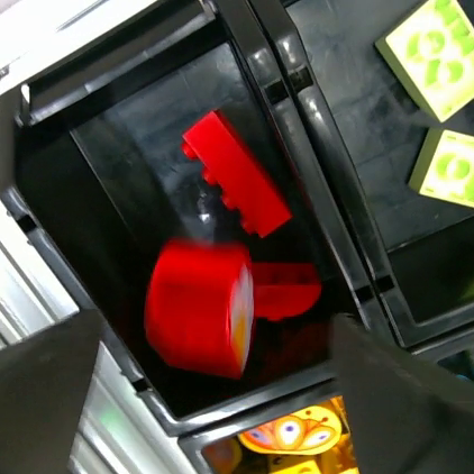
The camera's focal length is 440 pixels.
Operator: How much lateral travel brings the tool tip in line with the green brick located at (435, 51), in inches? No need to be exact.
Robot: right: 4in
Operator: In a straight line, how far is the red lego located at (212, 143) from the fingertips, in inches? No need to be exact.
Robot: around 4in
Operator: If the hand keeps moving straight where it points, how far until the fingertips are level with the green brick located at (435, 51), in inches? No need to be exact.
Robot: around 5in
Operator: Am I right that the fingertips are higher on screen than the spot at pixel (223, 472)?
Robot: yes
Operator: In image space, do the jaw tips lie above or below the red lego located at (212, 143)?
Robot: below
